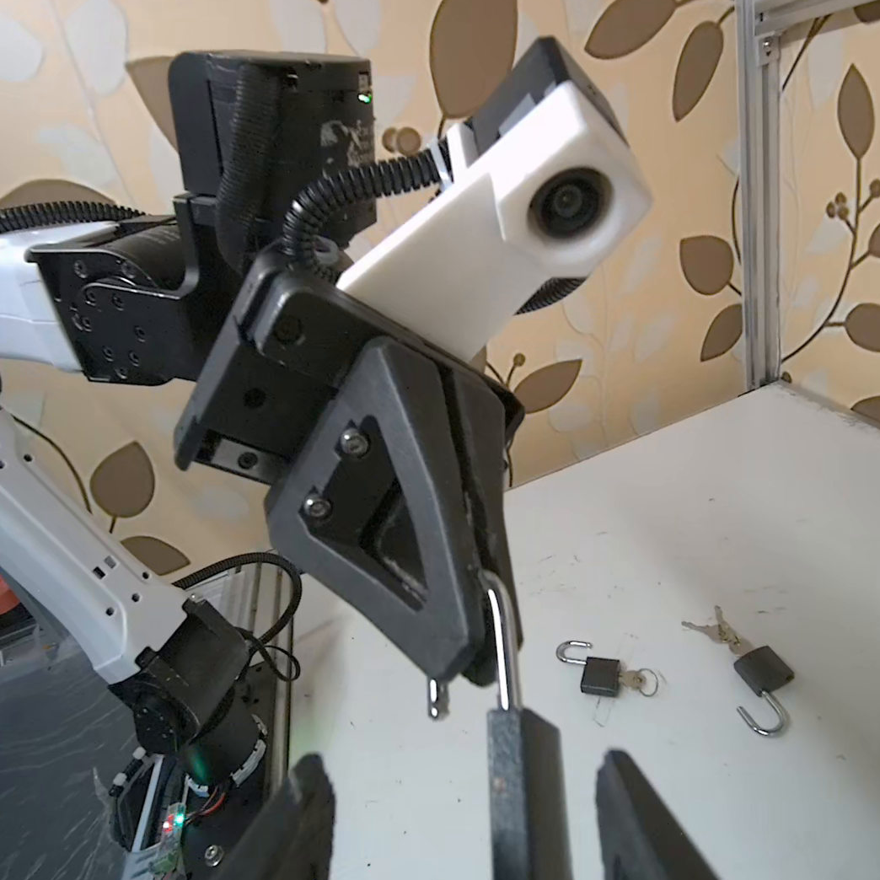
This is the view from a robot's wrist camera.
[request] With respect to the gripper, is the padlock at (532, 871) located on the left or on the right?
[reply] Right
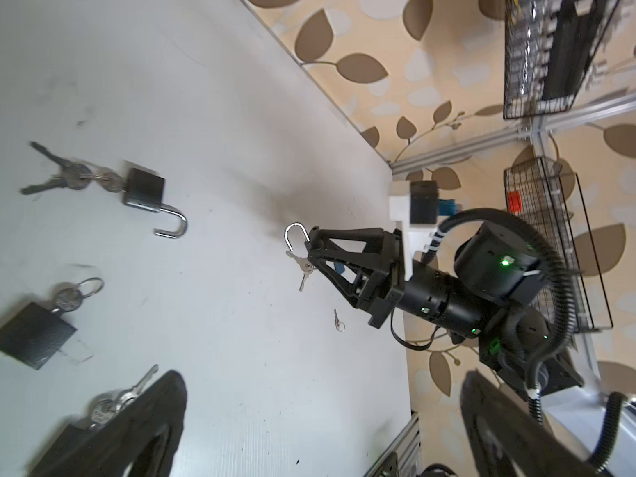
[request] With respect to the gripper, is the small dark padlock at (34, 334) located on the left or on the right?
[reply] Left
